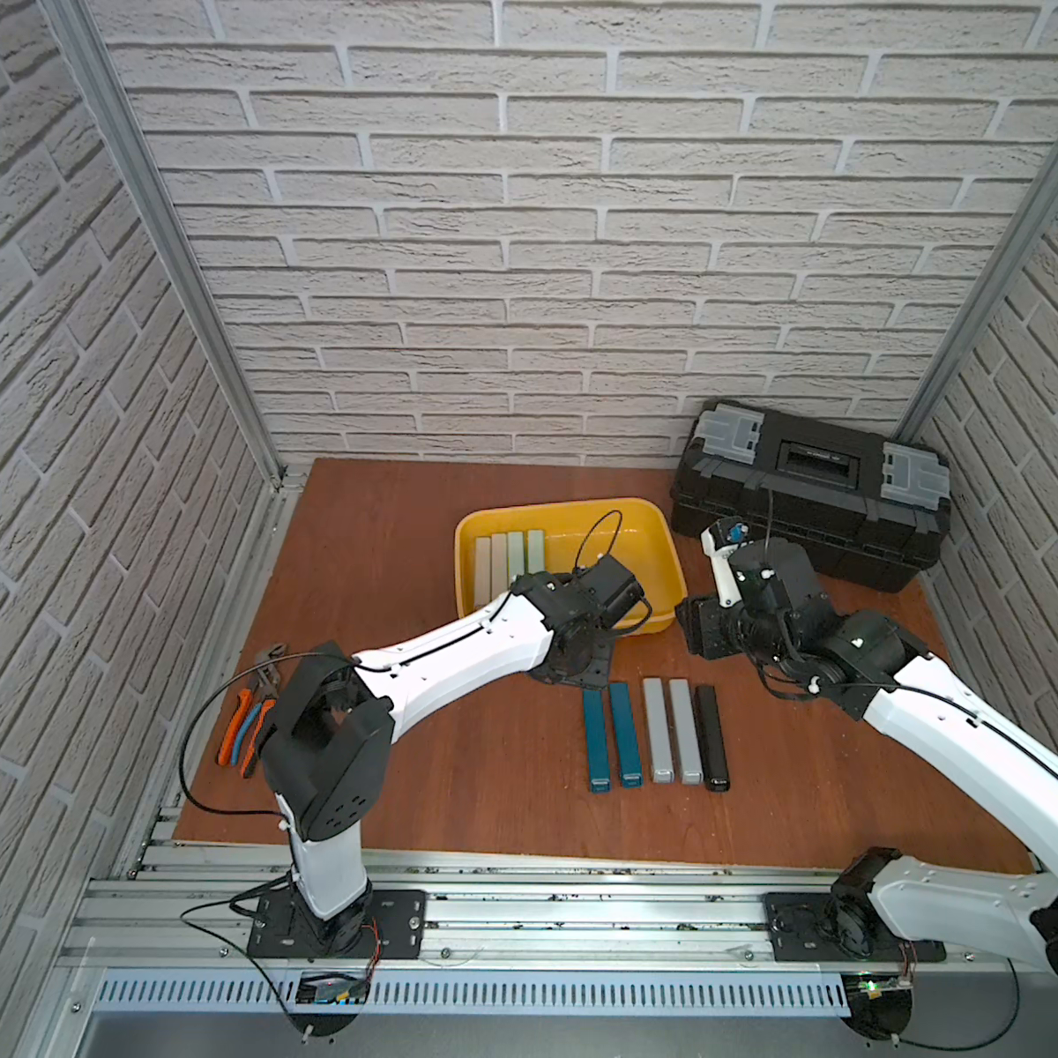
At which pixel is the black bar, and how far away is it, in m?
(716, 772), 0.858 m
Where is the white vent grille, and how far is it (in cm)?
(793, 994), 71.9 cm
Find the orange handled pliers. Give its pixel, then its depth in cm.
(245, 697), 92.1 cm
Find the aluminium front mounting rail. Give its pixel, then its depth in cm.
(696, 915), 77.1 cm
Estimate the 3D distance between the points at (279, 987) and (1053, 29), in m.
1.396
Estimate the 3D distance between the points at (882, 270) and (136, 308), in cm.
105.8
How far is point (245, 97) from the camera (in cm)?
78.3
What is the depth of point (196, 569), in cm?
100.7
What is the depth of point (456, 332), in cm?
104.6
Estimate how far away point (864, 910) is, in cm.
65.9
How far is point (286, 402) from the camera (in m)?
1.153
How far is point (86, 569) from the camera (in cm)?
75.6
